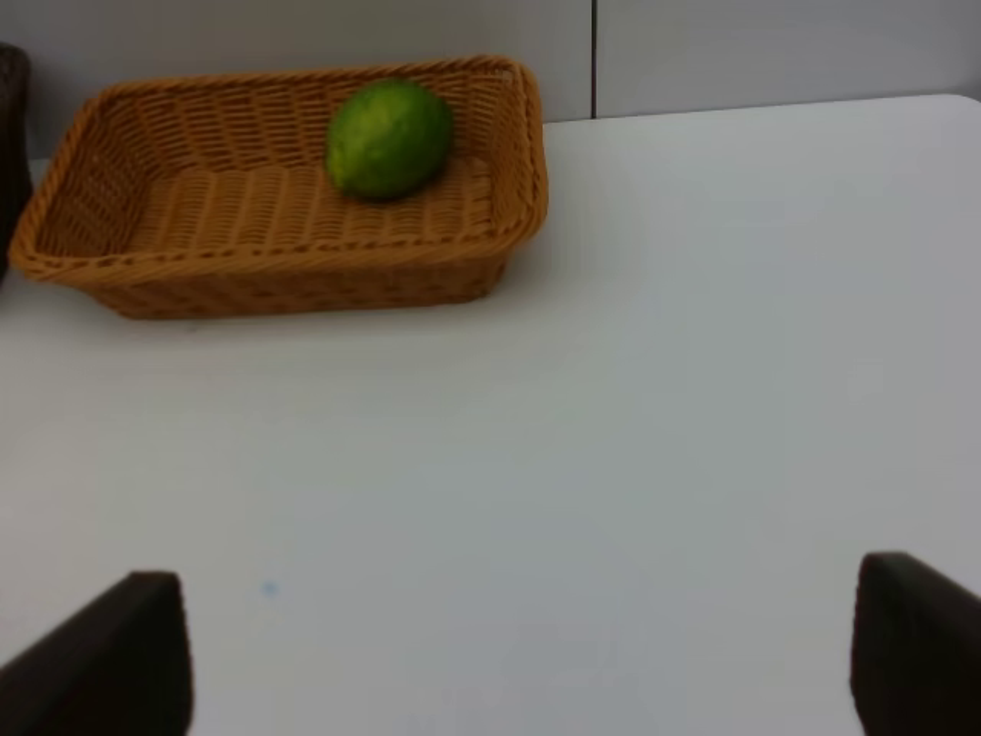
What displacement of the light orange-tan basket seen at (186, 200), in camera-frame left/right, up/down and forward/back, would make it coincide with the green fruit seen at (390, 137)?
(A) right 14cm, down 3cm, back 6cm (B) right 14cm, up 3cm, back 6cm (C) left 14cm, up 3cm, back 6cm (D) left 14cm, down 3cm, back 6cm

(B) right 14cm, up 3cm, back 6cm

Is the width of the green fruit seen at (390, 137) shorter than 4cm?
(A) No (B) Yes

(A) No

